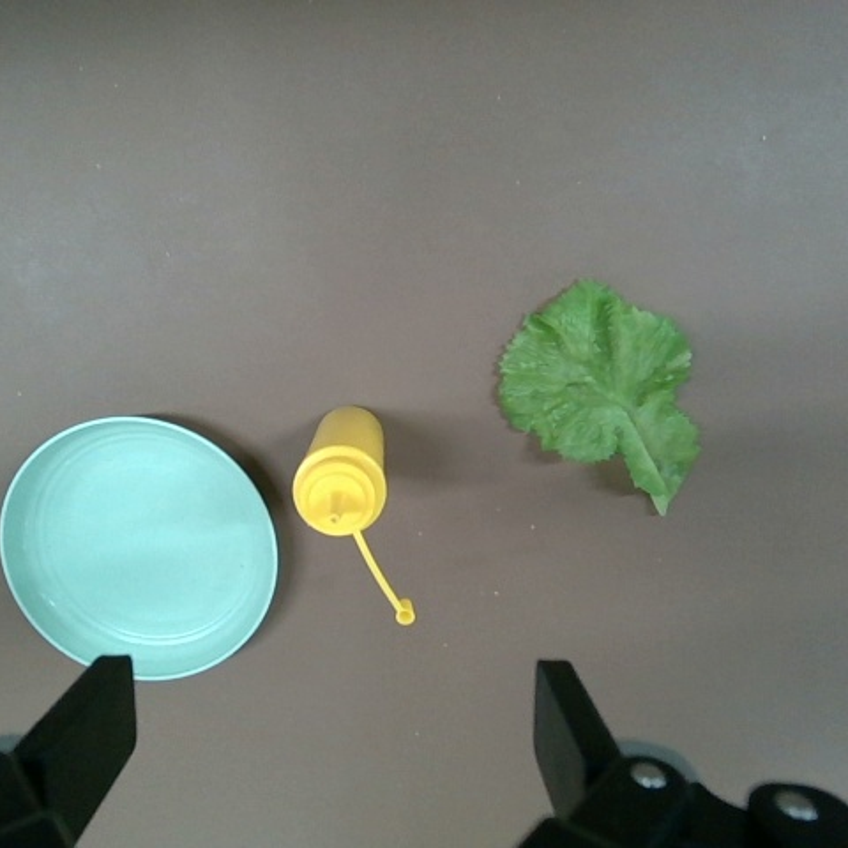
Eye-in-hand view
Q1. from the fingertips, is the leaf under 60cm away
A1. yes

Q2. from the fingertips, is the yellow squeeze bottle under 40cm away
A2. yes

